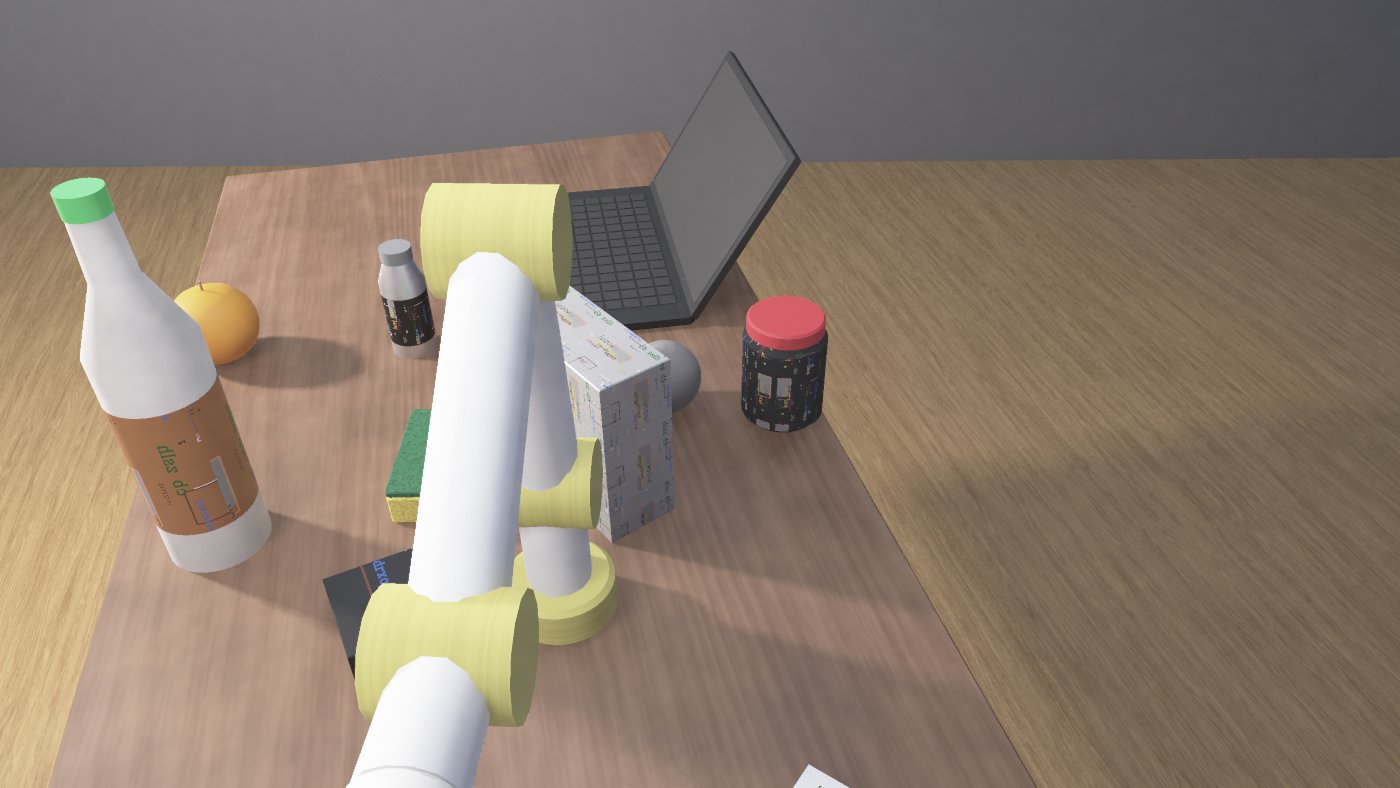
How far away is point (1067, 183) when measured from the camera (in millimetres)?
3344

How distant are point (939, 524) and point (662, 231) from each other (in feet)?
3.705

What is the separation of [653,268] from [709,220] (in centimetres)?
8.5

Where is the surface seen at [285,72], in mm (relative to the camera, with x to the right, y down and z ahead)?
(-1365, -1059, 3302)

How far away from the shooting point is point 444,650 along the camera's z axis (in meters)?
0.417

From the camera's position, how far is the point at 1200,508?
6.870 ft

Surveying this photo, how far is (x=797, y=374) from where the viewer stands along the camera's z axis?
2.802 ft

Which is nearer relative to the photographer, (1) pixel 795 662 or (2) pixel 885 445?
(1) pixel 795 662

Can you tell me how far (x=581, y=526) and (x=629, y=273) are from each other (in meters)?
0.499

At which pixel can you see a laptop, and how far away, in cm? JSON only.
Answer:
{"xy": [684, 211], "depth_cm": 114.5}

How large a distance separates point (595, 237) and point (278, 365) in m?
0.377

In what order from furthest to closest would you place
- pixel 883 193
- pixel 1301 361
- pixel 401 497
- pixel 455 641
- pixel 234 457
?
pixel 883 193 > pixel 1301 361 > pixel 401 497 > pixel 234 457 > pixel 455 641

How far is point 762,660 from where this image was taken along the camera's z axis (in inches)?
27.48

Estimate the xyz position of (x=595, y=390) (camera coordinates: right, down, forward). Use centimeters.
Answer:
(-7.3, -0.2, 70.3)

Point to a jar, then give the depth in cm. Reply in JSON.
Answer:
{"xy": [784, 363], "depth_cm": 84.6}

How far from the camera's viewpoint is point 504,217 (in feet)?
1.615

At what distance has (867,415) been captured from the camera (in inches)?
92.61

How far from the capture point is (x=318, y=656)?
2.308 feet

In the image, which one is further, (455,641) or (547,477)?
(547,477)
